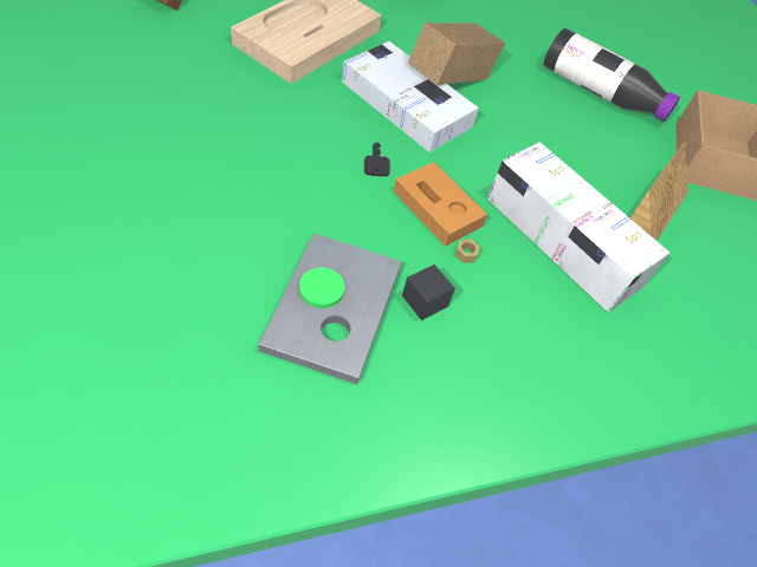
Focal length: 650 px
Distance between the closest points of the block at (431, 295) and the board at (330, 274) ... 9 mm
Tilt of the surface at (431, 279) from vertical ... 90°
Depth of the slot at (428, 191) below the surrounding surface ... 12 mm
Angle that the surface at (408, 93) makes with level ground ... 0°
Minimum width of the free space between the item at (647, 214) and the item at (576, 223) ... 40 mm
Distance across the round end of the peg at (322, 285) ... 37 mm
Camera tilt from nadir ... 37°
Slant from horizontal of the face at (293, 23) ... 1°
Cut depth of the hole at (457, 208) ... 5 mm
